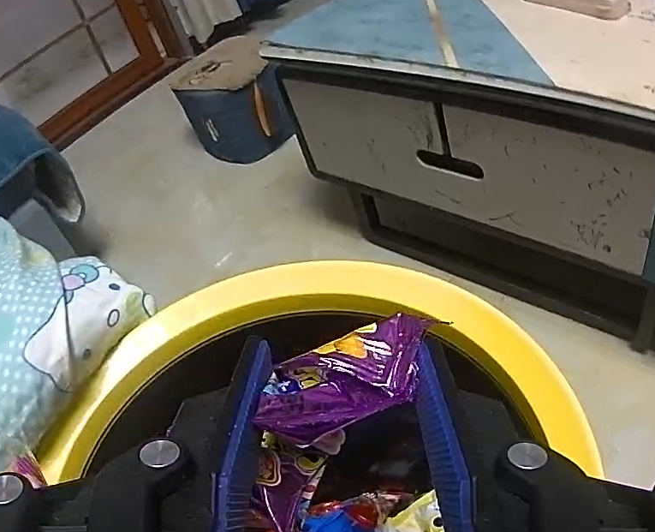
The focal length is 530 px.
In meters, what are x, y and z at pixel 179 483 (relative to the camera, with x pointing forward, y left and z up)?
(0.075, 0.023, -0.034)

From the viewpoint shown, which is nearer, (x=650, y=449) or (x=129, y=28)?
(x=650, y=449)

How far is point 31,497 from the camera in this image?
0.066m

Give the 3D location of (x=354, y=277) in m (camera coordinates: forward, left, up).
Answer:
(0.268, -0.014, -0.006)

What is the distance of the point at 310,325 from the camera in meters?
0.283

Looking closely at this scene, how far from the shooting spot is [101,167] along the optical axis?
63.05 inches

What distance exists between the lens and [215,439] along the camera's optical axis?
0.085 metres

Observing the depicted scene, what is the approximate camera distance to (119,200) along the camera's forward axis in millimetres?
1407

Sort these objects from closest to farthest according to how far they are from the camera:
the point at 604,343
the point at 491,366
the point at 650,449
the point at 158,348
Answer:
the point at 491,366 < the point at 158,348 < the point at 650,449 < the point at 604,343

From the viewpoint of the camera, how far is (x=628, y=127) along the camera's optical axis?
44.5cm

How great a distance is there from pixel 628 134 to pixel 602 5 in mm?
226

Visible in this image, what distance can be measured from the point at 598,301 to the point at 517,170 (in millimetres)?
278

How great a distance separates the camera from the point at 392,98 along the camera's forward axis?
0.662 m

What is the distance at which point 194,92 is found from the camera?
3.976 feet

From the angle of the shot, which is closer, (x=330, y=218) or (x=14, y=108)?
(x=330, y=218)

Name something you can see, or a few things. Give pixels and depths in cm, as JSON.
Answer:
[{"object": "small stool", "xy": [228, 109], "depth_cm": 122.0}, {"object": "low table", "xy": [647, 74], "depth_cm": 45.4}, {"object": "crumpled purple foil wrapper", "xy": [348, 383], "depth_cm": 12.8}]

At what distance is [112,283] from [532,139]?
471mm

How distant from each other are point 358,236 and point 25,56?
1591 millimetres
